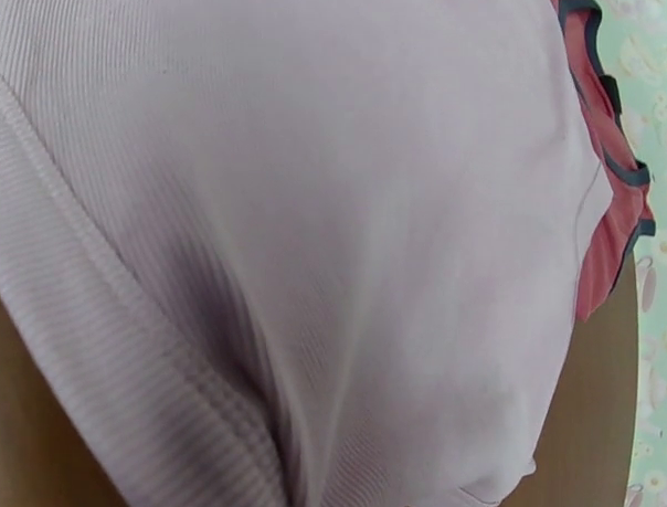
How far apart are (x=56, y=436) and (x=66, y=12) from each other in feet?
0.41

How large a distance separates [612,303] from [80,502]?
0.43 m

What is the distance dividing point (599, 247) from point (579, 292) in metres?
0.04

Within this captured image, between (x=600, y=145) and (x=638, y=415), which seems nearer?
(x=600, y=145)

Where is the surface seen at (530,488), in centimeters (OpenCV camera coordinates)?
(14.4, 15.8, 27.2)

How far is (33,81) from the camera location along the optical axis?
0.312 ft

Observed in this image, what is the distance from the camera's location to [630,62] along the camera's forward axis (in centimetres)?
40.8

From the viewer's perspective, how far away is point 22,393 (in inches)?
3.94

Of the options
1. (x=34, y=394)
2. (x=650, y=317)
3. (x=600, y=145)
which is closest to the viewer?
(x=34, y=394)

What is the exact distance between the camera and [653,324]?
463 millimetres

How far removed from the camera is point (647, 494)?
47.6 cm

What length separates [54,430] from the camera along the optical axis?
0.10 meters

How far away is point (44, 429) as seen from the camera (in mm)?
103

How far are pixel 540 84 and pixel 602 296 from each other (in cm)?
15.1

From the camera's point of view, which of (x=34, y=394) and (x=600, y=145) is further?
(x=600, y=145)

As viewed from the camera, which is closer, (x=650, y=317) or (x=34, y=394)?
(x=34, y=394)

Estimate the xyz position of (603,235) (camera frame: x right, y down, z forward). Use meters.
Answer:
(0.198, -0.020, 0.294)

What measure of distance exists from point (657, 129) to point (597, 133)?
17.8 centimetres

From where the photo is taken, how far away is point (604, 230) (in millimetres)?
297

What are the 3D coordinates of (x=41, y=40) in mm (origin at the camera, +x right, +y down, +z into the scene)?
(-77, -63, 97)

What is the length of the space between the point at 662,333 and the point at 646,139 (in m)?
0.23

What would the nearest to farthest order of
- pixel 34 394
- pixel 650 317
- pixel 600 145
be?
pixel 34 394
pixel 600 145
pixel 650 317

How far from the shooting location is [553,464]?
29.6 cm
